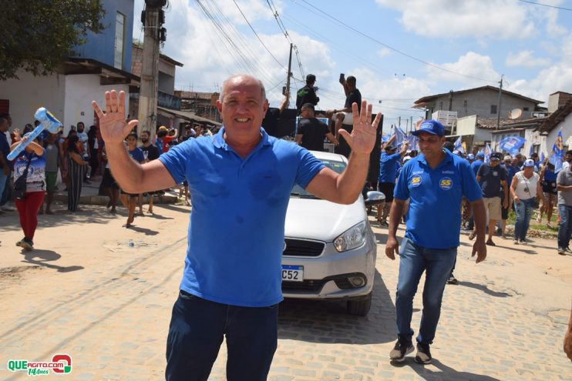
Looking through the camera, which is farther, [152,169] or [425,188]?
[425,188]

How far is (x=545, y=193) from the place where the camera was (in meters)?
20.1

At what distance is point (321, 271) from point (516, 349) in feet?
7.08

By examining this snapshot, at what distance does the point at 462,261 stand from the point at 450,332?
4903 mm

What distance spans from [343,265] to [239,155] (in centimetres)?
320

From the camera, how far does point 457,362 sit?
16.9 ft

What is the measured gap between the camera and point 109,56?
21.6m

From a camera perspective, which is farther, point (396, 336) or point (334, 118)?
point (334, 118)

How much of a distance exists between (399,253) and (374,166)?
23.8 feet

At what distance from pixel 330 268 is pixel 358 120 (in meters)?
3.08

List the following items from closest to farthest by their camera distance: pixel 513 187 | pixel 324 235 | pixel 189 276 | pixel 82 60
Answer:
1. pixel 189 276
2. pixel 324 235
3. pixel 513 187
4. pixel 82 60

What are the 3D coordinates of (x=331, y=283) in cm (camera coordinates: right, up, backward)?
(47, -96, -573)

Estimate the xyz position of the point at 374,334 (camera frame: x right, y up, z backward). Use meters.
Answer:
(0.93, -1.51, -5.84)

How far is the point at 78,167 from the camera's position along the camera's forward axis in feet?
42.3

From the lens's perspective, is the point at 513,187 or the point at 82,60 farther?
the point at 82,60

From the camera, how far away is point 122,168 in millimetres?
2629

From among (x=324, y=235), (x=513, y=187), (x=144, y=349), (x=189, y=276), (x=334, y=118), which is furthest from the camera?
(x=513, y=187)

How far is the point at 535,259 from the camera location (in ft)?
39.3

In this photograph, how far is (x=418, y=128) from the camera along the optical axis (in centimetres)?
507

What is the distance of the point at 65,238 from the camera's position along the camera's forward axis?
9844mm

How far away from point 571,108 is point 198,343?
27.7m

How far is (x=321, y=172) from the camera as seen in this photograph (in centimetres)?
286

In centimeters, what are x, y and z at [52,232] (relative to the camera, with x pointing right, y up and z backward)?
(-433, -77, -1030)
